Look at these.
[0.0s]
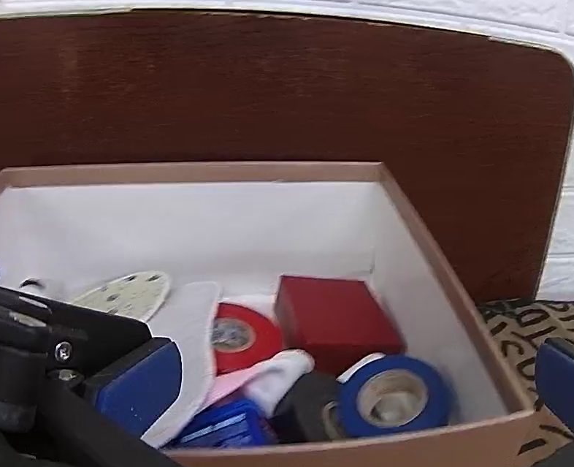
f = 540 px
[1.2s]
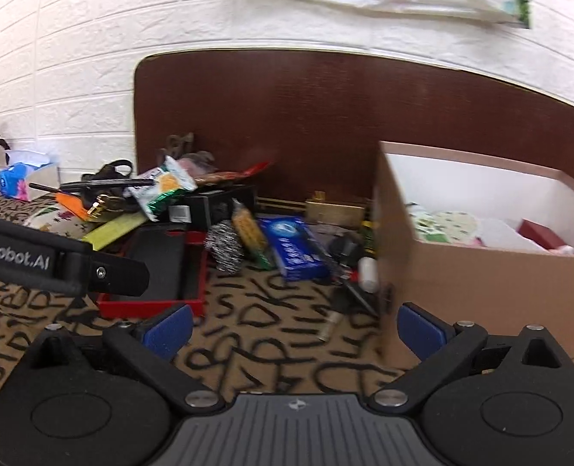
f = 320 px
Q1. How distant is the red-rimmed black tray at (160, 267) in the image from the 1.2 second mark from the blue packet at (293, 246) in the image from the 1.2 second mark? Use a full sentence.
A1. The segment joining the blue packet at (293, 246) in the image from the 1.2 second mark and the red-rimmed black tray at (160, 267) in the image from the 1.2 second mark has a length of 146 mm.

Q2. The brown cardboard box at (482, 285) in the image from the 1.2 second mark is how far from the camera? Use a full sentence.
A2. The estimated depth of the brown cardboard box at (482, 285) in the image from the 1.2 second mark from the camera is 177 mm.

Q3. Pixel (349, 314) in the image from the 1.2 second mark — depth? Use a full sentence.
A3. From where the picture was taken, pixel (349, 314) in the image from the 1.2 second mark is about 287 mm away.

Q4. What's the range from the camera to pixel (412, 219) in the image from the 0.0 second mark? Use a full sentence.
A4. The z-distance from the camera to pixel (412, 219) in the image from the 0.0 second mark is 335 mm.

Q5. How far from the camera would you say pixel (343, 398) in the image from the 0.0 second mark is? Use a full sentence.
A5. Measured from the camera, pixel (343, 398) in the image from the 0.0 second mark is 280 mm away.

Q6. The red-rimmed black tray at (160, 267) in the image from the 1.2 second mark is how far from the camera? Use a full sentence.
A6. The estimated depth of the red-rimmed black tray at (160, 267) in the image from the 1.2 second mark from the camera is 314 mm.

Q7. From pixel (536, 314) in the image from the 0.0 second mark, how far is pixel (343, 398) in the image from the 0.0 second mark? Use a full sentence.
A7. The distance of pixel (536, 314) in the image from the 0.0 second mark from pixel (343, 398) in the image from the 0.0 second mark is about 248 mm.

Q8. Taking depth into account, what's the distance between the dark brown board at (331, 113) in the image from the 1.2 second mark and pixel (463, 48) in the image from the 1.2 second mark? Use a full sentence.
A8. The distance from the dark brown board at (331, 113) in the image from the 1.2 second mark to pixel (463, 48) in the image from the 1.2 second mark is 229 mm.

